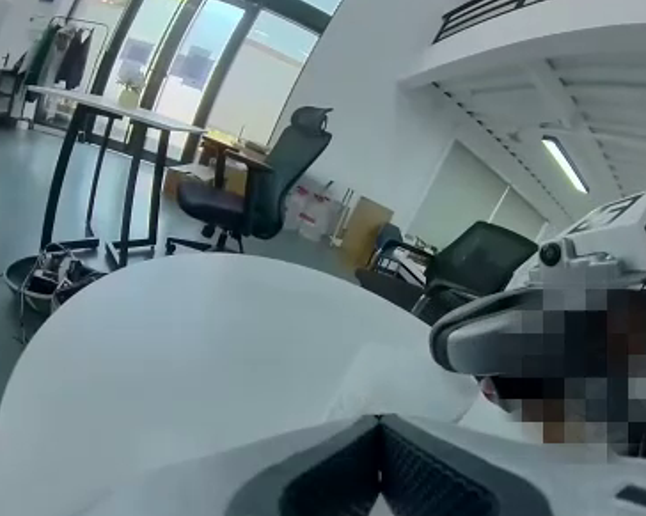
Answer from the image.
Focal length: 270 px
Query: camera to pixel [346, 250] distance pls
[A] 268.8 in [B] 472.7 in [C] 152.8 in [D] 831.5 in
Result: C
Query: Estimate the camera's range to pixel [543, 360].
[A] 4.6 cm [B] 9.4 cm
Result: B
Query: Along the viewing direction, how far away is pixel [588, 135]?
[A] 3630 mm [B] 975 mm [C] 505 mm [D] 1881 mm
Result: D
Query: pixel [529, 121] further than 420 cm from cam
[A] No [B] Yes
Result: A
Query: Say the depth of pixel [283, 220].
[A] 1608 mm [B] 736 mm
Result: A
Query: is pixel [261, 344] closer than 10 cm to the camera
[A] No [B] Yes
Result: A
